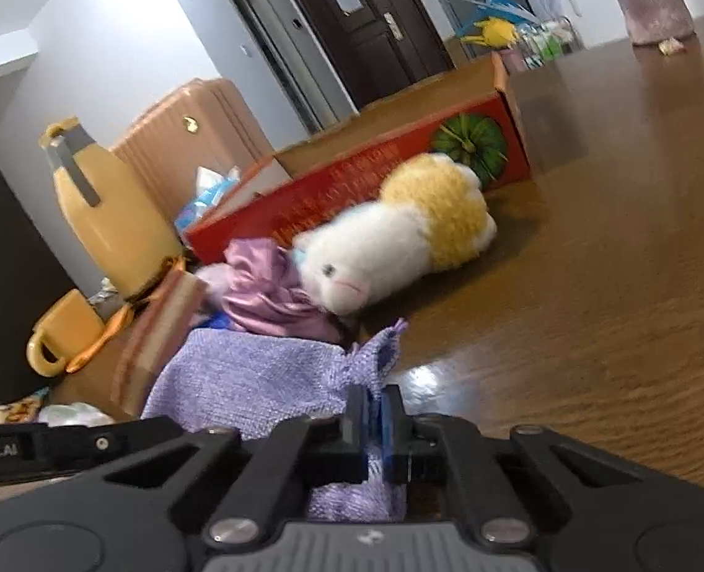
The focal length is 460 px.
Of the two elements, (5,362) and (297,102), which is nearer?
(5,362)

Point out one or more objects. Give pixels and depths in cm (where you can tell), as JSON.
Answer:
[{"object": "plush toy", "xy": [403, 235], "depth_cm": 24.5}, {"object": "pouch", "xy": [246, 378]}]

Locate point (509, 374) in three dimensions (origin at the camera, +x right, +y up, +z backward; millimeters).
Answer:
(65, -37, -181)

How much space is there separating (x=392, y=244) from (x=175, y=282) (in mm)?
177

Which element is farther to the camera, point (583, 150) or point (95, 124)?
point (95, 124)

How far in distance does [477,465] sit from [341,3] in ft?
16.733

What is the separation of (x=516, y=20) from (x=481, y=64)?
7.296 feet

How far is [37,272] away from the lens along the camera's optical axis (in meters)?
0.626

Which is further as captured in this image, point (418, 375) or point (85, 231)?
point (85, 231)

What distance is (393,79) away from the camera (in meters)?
4.560

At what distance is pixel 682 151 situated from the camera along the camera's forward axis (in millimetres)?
241

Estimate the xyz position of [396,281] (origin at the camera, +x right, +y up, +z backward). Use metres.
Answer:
(0.024, 0.002, -0.253)

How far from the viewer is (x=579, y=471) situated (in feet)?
0.242

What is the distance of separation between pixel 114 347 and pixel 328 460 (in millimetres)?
531

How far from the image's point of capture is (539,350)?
0.600 feet

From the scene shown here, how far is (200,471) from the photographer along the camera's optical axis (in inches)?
2.85

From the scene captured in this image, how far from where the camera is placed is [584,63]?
53.2 cm

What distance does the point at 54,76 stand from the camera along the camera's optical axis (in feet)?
9.421
